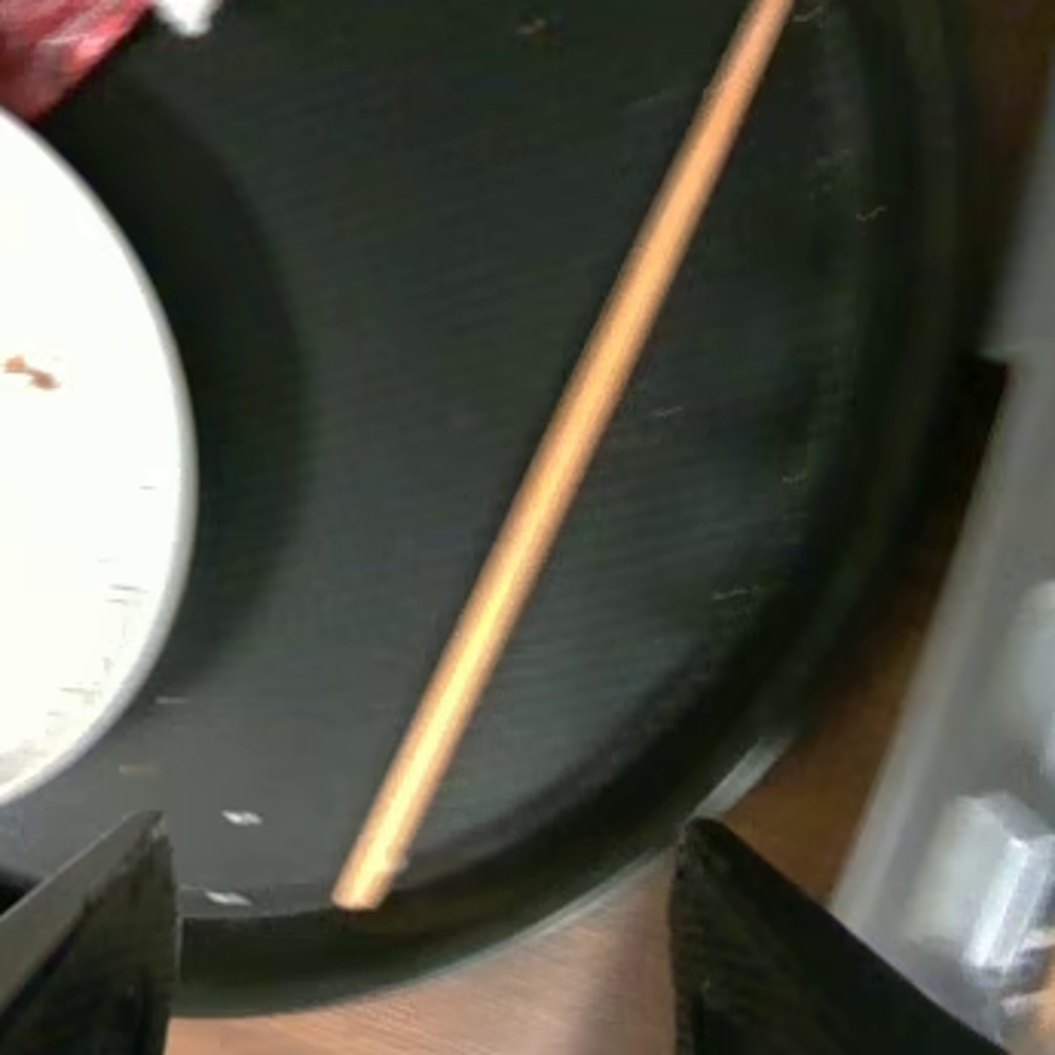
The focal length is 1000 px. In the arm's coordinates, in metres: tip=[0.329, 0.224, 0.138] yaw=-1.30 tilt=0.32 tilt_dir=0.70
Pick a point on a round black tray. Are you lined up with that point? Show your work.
Round black tray: at (371, 166)
Spot straight below the gripper: (493, 563)
Error right in the image ≈ -0.029 m
Error up in the image ≈ 0.092 m
Image right, in the arm's axes = (cos(yaw), sin(yaw)) = (cos(-1.30), sin(-1.30)) = (0.267, -0.964)
Image up, in the arm's axes = (-sin(yaw), cos(yaw)) = (0.964, 0.267)
Move = error right × image right + error up × image up = -0.029 × (0.267, -0.964) + 0.092 × (0.964, 0.267) = (0.081, 0.053) m
Target = tip + move = (0.329, 0.224) + (0.081, 0.053) = (0.410, 0.277) m
Length of the move = √(0.081² + 0.053²) = 0.097 m
Lined up (within 0.02 m)? 0.097 ≥ 0.02, so no
